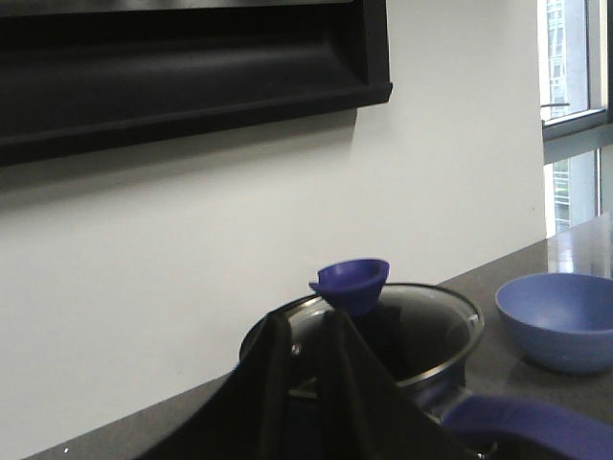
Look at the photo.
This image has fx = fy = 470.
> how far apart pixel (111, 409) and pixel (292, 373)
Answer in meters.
0.314 meters
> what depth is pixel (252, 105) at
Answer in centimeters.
47.9 centimeters
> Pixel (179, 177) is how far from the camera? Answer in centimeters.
51.9 centimeters
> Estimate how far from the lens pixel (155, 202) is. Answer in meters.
0.510 meters
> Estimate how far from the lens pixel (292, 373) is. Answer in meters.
0.313 meters
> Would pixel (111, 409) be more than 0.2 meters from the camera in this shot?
yes
